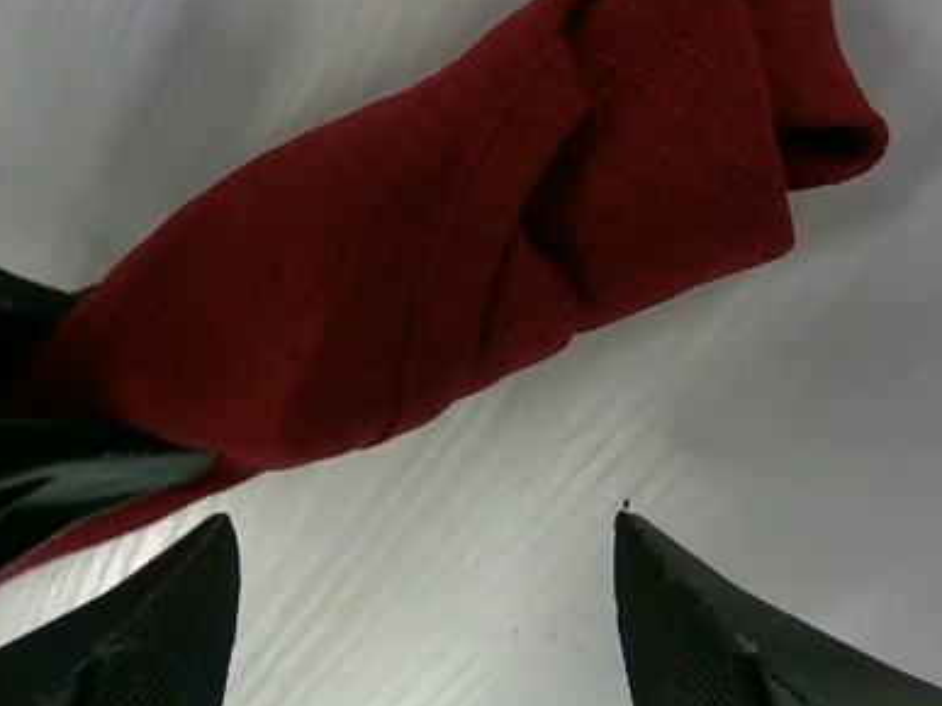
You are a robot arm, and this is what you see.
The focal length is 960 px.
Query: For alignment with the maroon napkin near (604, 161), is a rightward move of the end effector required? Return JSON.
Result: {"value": true}
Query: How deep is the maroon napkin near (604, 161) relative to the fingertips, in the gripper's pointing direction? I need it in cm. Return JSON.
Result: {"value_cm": 2.6}
